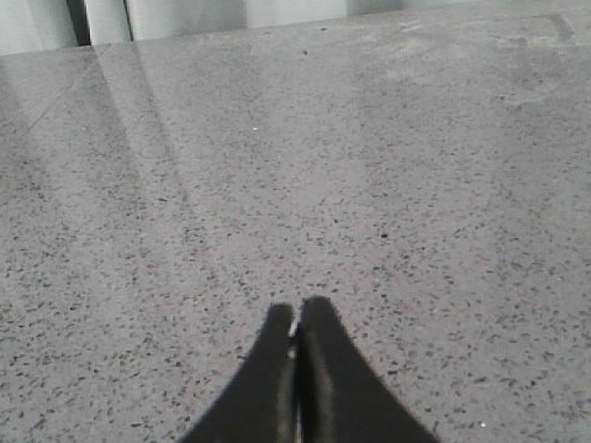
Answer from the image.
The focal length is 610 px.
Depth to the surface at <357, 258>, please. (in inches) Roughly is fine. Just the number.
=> 10
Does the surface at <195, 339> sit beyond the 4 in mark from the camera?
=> yes
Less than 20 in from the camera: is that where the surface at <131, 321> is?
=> yes
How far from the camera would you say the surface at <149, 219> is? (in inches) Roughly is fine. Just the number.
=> 12
